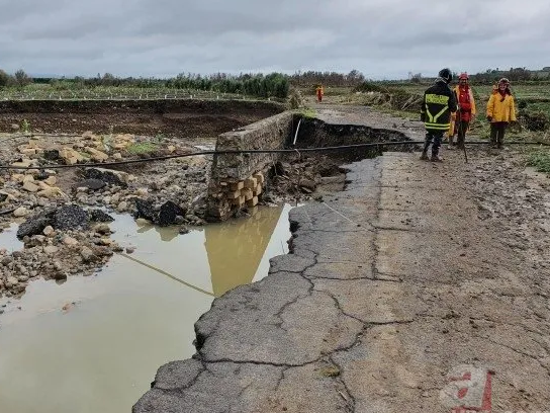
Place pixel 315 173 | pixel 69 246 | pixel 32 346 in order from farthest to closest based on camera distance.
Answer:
pixel 315 173, pixel 69 246, pixel 32 346

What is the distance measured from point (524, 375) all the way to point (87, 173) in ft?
28.2

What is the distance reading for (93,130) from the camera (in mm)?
19000

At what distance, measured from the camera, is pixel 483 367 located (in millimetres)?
3008

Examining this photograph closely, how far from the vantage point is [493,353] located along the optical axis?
3163mm

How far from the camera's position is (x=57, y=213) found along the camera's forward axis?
699 centimetres

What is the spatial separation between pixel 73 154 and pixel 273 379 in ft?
29.1

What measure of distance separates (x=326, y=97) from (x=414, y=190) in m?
20.7

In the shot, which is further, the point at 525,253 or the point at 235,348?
the point at 525,253

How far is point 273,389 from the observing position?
112 inches

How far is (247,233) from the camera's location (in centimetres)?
753

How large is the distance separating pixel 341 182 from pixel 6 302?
651 cm

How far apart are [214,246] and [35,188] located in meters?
3.63

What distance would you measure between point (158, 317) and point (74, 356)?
0.91 metres

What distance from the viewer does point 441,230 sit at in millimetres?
5533

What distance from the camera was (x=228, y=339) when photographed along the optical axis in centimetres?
341

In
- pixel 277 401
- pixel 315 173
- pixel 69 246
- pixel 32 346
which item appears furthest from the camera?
pixel 315 173

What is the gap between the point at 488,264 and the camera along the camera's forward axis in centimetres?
456

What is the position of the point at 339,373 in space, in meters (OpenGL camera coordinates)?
(0.37, -0.96, -2.97)

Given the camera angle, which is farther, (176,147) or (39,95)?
(39,95)

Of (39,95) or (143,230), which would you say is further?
(39,95)

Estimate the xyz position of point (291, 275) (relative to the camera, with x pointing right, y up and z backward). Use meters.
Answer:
(0.14, -0.60, -4.44)

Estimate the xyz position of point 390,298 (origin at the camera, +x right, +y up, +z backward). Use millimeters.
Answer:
(882, -697, -3915)
